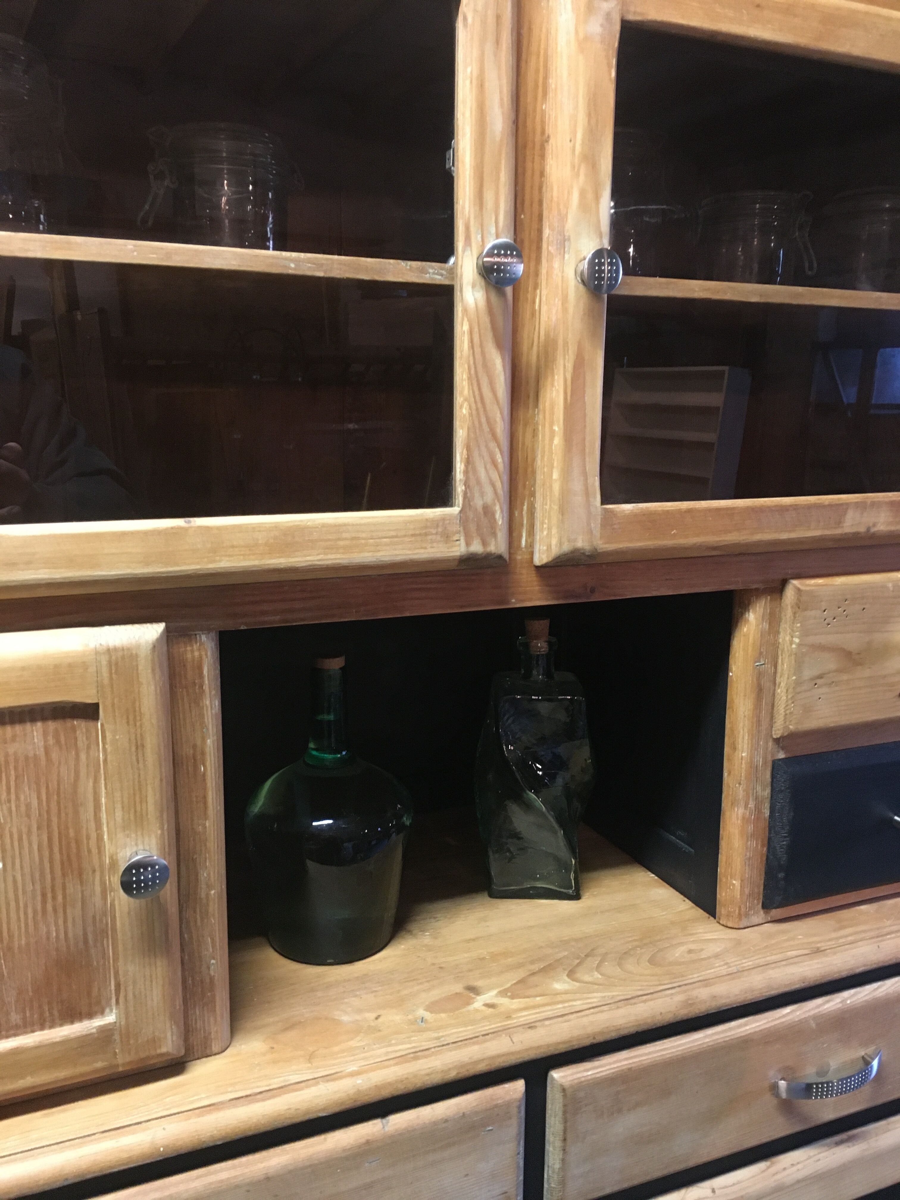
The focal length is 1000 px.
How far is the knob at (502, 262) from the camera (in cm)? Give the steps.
Endpoints: (500, 238), (500, 287)
True span ≈ 3.3 cm
Span in pixels = 287 - 238 = 49 px
Depth = focal length * true span / span in pixels = 1000 * 3.3 / 49 = 67.3 cm
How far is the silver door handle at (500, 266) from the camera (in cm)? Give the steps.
Endpoints: (500, 238), (500, 287)
True span ≈ 3.3 cm
Span in pixels = 287 - 238 = 49 px
Depth = focal length * true span / span in pixels = 1000 * 3.3 / 49 = 67.3 cm
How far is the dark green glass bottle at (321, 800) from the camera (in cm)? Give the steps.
Endpoints: (343, 655), (293, 959)
True span ≈ 26.7 cm
Span in pixels = sqrt((343 - 293)^2 + (959 - 655)^2) = 308 px
Depth = focal length * true span / span in pixels = 1000 * 26.7 / 308 = 86.7 cm
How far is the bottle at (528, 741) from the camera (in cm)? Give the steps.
Endpoints: (535, 618), (535, 897)
True span ≈ 27.1 cm
Span in pixels = 897 - 618 = 279 px
Depth = focal length * true span / span in pixels = 1000 * 27.1 / 279 = 97.1 cm
